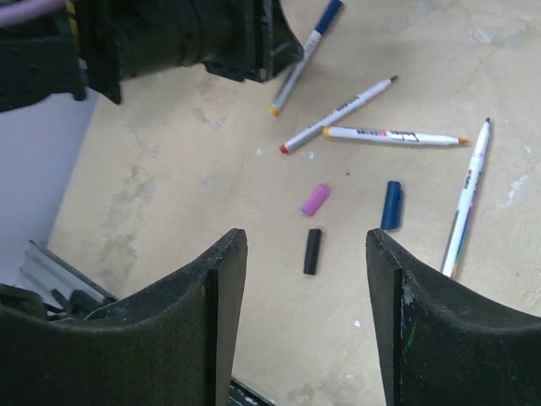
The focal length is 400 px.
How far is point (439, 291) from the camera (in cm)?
8.6
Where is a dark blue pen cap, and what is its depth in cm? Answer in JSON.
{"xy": [394, 196], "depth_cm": 33.1}
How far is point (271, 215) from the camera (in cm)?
41.2
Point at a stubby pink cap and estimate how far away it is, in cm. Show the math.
Pixel: (312, 205)
Endpoints: (304, 214), (327, 186)
Apparent size = √((327 - 304)² + (214 - 186)²) = 36 px
True size ≈ 3.4 cm
Distance = focal length × true size / apparent size = 400 × 3.4 / 36 = 37.8 cm
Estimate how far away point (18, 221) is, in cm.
66.3
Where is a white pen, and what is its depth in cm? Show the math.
Pixel: (339, 114)
Endpoints: (281, 151), (397, 77)
Apparent size = √((397 - 281)² + (151 - 77)²) = 138 px
True size ≈ 13.4 cm
Distance = focal length × true size / apparent size = 400 × 13.4 / 138 = 38.8 cm
